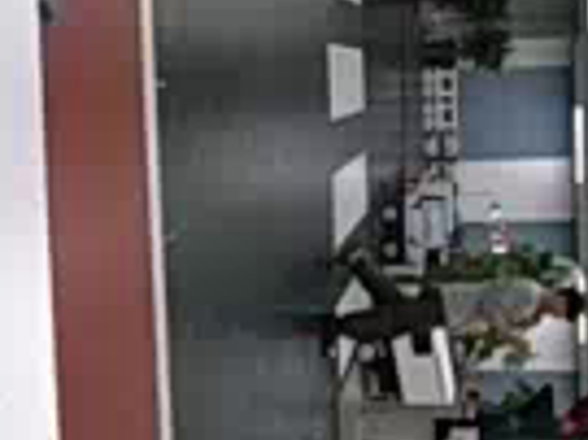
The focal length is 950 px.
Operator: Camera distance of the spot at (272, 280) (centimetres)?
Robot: about 493.5 centimetres
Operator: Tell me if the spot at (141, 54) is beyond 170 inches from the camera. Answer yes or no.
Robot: no
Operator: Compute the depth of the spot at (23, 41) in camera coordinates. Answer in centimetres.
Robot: about 48.4 centimetres
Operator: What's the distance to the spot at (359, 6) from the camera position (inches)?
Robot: about 327.5 inches
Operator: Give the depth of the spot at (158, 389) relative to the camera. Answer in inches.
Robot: about 131.3 inches
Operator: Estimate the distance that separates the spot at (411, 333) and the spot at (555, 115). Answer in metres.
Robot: about 4.660 metres
